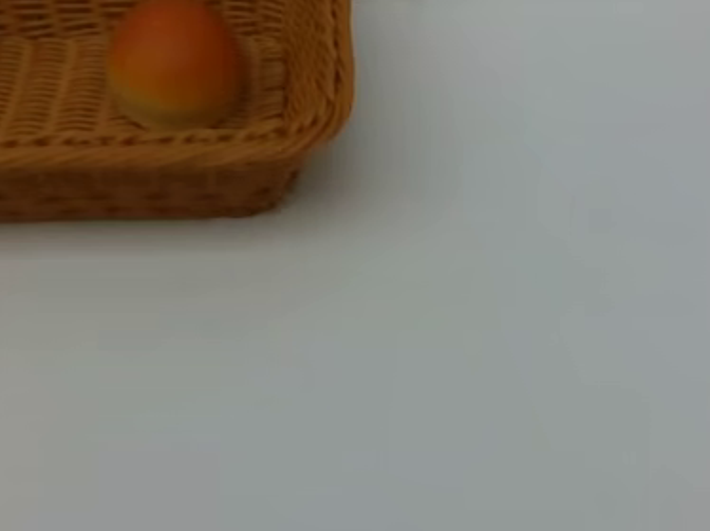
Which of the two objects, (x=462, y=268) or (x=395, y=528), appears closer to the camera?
(x=395, y=528)

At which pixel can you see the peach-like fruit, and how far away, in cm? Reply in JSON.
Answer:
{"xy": [175, 57], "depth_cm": 54.3}

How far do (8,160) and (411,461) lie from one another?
208 millimetres

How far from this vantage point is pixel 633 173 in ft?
1.839

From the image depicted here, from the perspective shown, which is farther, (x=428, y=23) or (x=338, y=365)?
(x=428, y=23)

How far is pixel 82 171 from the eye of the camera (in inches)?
19.27

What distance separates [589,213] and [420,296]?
0.319ft

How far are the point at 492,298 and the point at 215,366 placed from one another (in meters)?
0.125

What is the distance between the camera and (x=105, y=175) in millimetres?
503

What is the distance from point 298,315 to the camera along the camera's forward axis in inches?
19.61

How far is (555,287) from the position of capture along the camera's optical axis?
50.7 centimetres

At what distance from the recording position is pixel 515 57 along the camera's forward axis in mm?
634

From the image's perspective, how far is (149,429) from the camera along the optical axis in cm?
45.4

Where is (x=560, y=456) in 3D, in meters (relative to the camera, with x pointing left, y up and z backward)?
(-0.079, -0.074, -0.441)

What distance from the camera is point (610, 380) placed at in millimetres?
467

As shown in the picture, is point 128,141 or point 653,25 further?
point 653,25

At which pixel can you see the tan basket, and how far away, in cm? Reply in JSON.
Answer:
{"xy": [21, 177], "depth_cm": 50.3}

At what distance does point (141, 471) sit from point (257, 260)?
0.123 m

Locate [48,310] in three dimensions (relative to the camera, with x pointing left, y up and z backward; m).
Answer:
(0.135, -0.020, -0.503)
